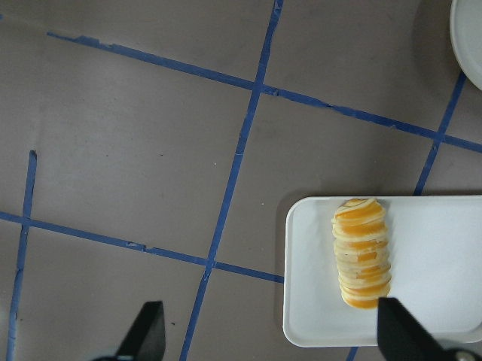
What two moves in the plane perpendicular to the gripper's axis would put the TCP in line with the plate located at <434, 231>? 24.0 cm right, then 4.3 cm down
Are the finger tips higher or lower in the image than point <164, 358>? higher
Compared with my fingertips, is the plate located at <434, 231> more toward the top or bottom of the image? top
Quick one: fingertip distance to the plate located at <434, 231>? approximately 38.6 cm
